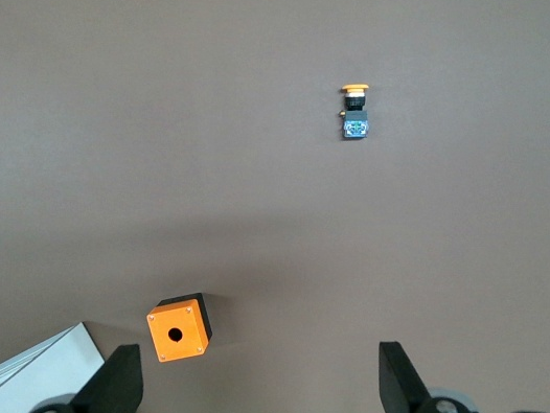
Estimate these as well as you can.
**Question:** Estimate the camera's range to the point at (246, 404). Measure in millimetres. Roughly is fine. Use a full sentence.
**Answer:** The camera is separated from the point at (246, 404) by 689 mm.

**Question:** For this image, determine the depth of the point at (547, 356). Measure in millimetres. Roughly is fine. Use a full sentence.
**Answer:** The distance from the camera to the point at (547, 356) is 643 mm.

**Question:** In this picture, how far from the camera is the point at (368, 377)? Measure in millimetres. Roughly is fine. Use a full sentence.
**Answer:** The distance from the camera to the point at (368, 377) comes out to 668 mm.

**Question:** How far from the point at (246, 404) is the point at (547, 356)? Measure in millimetres. Roughly is fine. Use a full sentence.
**Answer:** The vector from the point at (547, 356) to the point at (246, 404) has a length of 504 mm.

**Question:** Between the point at (47, 392) and the point at (226, 365), which is at greater depth? Use a full sentence.
**Answer:** In terms of distance to the camera, between the point at (47, 392) and the point at (226, 365) the larger belongs to the point at (226, 365).

